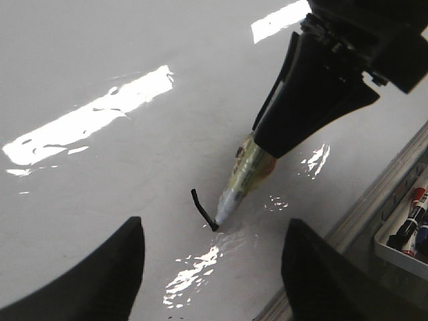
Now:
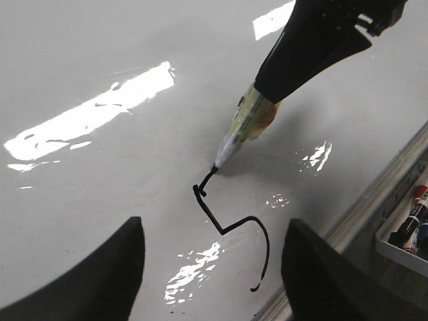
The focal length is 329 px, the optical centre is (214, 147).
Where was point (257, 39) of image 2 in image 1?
[255, 42]
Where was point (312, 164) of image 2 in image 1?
[310, 168]
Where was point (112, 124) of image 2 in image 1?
[110, 129]
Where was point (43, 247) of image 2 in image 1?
[40, 253]
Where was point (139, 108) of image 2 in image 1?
[137, 112]
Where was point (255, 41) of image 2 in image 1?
[253, 45]
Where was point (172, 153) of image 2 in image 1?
[170, 157]
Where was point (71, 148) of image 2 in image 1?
[68, 152]
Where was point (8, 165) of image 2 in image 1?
[6, 170]
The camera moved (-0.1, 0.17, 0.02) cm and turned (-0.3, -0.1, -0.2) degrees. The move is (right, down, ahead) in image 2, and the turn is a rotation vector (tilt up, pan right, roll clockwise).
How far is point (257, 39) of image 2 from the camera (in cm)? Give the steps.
In image 1: (255, 42)
Lens distortion: small
Corrected for the turn = (255, 42) rotated by (0.3, 0.1, 0.2) degrees = (256, 40)
Parallax in x = 256 - 257 = -1 px, too small to triangulate
Depth ≈ 34.2 cm
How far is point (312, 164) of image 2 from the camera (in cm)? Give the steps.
In image 1: (310, 168)
Lens distortion: small
Corrected for the turn = (310, 168) rotated by (0.3, 0.1, 0.2) degrees = (311, 167)
Parallax in y = 167 - 164 = 3 px, too small to triangulate
Depth ≈ 30.4 cm
